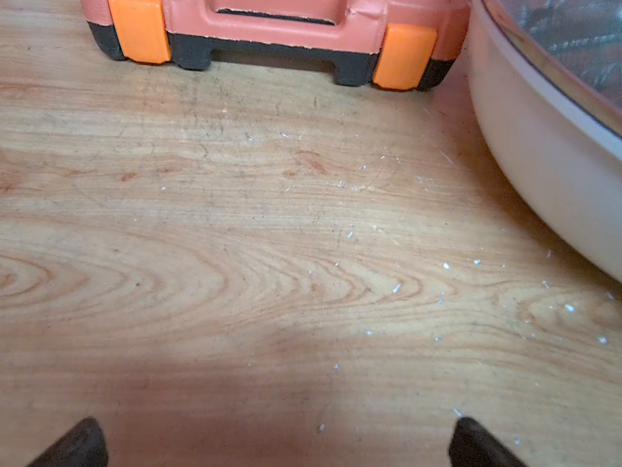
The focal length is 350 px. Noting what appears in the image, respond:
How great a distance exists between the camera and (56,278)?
15.4 cm

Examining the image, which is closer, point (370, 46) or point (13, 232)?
point (13, 232)

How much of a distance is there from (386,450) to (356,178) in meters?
0.136

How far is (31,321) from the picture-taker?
14.2 cm

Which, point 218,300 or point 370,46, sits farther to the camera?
point 370,46

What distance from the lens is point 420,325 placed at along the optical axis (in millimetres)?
170

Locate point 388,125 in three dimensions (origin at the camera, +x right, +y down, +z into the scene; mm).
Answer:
(53, -70, 251)

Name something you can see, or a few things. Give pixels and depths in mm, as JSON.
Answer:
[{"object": "wooden table", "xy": [150, 259], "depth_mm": 167}]

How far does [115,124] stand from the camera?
213 mm

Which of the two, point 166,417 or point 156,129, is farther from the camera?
point 156,129

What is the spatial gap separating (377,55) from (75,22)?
0.249 metres

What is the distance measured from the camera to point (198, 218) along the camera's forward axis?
0.185m

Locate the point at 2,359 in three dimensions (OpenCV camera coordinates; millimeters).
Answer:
(-128, 49, 133)

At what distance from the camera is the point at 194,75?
0.253 metres

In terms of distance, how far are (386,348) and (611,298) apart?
0.126m

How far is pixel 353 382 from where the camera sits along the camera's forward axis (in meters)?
0.151

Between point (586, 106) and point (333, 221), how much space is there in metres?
0.112

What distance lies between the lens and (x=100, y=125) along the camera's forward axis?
211 millimetres
